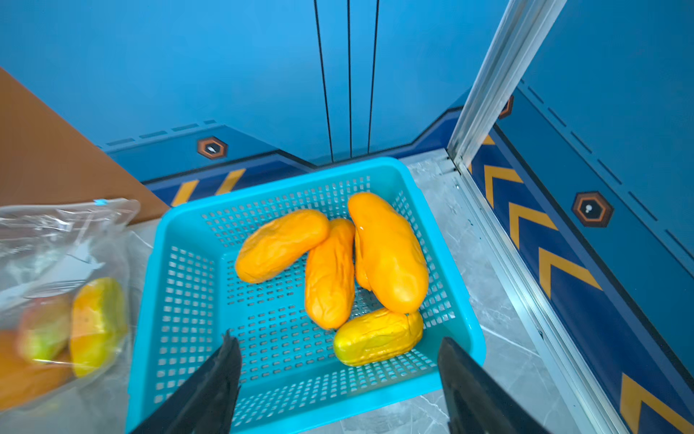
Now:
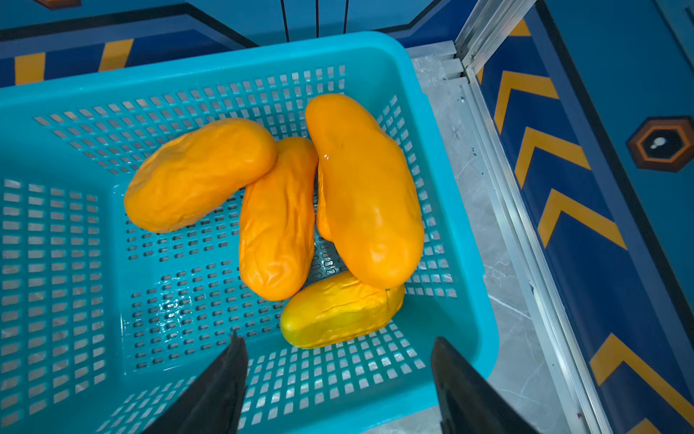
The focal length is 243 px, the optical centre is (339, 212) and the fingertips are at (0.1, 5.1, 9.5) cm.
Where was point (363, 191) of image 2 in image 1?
[385, 247]
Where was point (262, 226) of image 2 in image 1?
[321, 274]
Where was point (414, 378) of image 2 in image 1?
[429, 370]
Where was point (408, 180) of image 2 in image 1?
[414, 240]
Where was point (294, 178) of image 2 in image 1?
[340, 243]
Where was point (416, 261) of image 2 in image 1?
[424, 291]
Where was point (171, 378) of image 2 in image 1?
[252, 393]
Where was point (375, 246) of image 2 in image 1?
[395, 281]
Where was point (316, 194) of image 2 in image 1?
[355, 255]
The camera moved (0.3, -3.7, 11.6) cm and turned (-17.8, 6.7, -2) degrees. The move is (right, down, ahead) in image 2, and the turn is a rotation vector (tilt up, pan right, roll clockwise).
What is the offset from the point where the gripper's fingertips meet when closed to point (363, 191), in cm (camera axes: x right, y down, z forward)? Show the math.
Same point in image 1: (385, 247)
Lens distortion: small, but non-square pixels can throw off triangulation
Depth: about 17.8 cm
Right of the camera = (x - centre x) * depth / focal length = (363 - 339) * 17.8 / 243 = 1.8 cm
Down from the camera = (y - centre y) * depth / focal length = (191 - 212) * 17.8 / 243 = -1.5 cm
Offset = (right, down, depth) - fingertips = (1.8, -1.5, 17.8) - (0.1, 5.1, 9.5) = (1.7, -6.6, 8.3) cm
Is that point where the fingertips would close? no
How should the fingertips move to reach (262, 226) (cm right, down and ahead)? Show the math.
Same point in image 1: (321, 274)
Lens distortion: small
With the camera's turn undone = (321, 274) rotated by (17.8, -6.7, 2) degrees = (292, 196)
Disparity in x = 292 - 262 = 30 px
Pixels from centre = 292 - 339 = -47 px
Depth = (focal length * move right - pixels from centre * move ahead) / disparity = (243 * 0.3 - (-47) * 11.6) / 30 = (72.9 - (-545.2)) / 30 = 618.1 / 30 = 20.6 cm
Right of the camera = (x - centre x) * depth / focal length = (262 - 339) * 20.6 / 243 = -6.5 cm
Down from the camera = (y - centre y) * depth / focal length = (226 - 212) * 20.6 / 243 = 1.2 cm
Offset = (right, down, depth) - fingertips = (-6.5, 1.2, 20.6) - (0.1, 5.1, 9.5) = (-6.6, -3.9, 11.1) cm
Is that point where the fingertips would close? no
